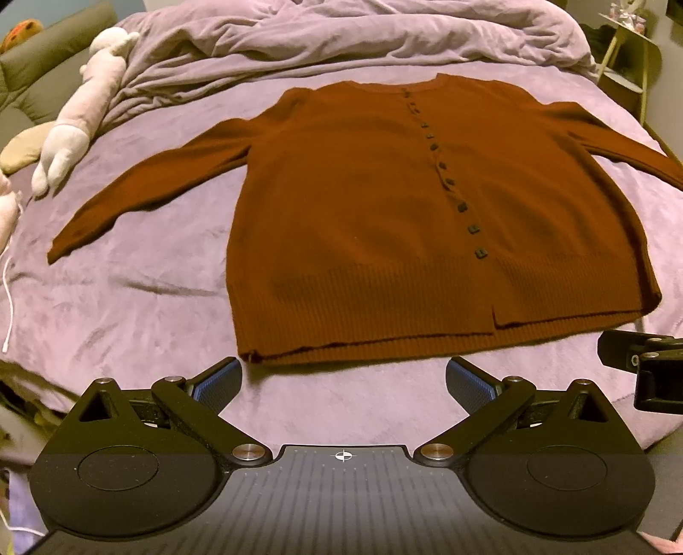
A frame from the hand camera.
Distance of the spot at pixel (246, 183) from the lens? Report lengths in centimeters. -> 36.0
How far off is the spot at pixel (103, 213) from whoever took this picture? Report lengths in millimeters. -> 392
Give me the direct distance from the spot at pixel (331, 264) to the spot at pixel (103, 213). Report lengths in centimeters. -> 39.1
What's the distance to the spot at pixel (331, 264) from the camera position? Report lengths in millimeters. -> 286
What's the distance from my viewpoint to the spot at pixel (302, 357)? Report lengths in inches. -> 9.9
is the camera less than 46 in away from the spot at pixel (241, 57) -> Yep.
